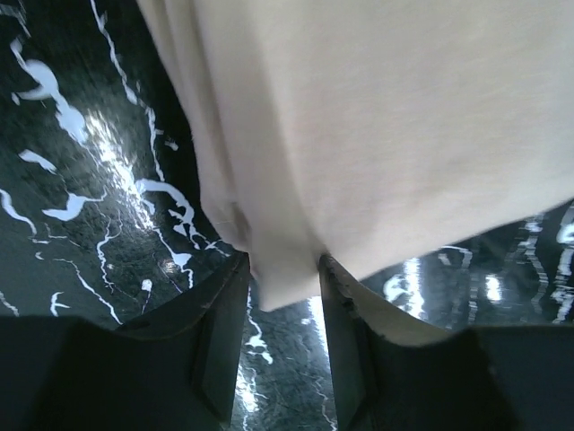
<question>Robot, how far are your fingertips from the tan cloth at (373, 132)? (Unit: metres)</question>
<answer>0.065</answer>
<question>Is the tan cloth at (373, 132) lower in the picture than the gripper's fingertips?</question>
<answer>no</answer>
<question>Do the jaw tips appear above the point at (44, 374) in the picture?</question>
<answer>yes</answer>
